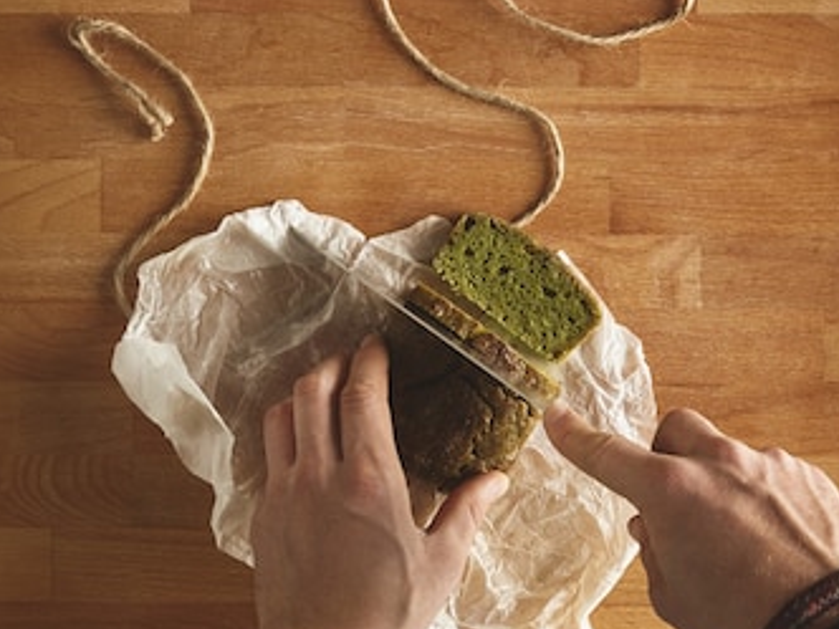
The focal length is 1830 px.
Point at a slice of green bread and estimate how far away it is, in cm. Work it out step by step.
Pixel: (516, 286)
Opposite edges: (451, 233), (585, 337)
Span in the image = sqrt((585 - 451)**2 + (337 - 233)**2) = 170 px
Real span ~ 8.3 cm
Distance = focal length * real span / span in the image = 1830 * 8.3 / 170 = 89.3 cm
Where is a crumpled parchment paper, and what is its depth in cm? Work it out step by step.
Pixel: (319, 311)
Opposite edges: (147, 261), (612, 584)
Span in the image = sqrt((612 - 147)**2 + (584 - 261)**2) = 566 px
Real span ~ 28.6 cm
Distance = focal length * real span / span in the image = 1830 * 28.6 / 566 = 92.5 cm
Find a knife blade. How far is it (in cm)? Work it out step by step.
Pixel: (420, 317)
Opposite edges: (289, 228), (549, 405)
Span in the image = sqrt((549 - 289)**2 + (405 - 228)**2) = 315 px
Real span ~ 16.0 cm
Distance = focal length * real span / span in the image = 1830 * 16.0 / 315 = 93.0 cm
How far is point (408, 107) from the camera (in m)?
0.949
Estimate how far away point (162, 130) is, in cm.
94.5
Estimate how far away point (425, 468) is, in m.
0.881
